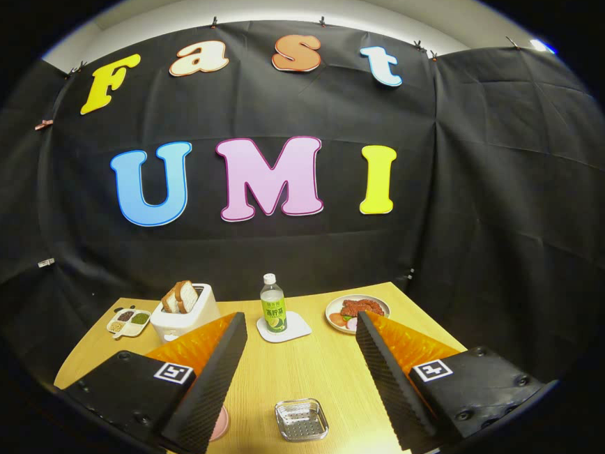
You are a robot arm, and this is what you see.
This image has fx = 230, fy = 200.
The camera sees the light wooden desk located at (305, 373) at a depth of 17 inches.
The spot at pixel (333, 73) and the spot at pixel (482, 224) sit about 35 inches from each other.
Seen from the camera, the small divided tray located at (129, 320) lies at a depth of 23 inches.
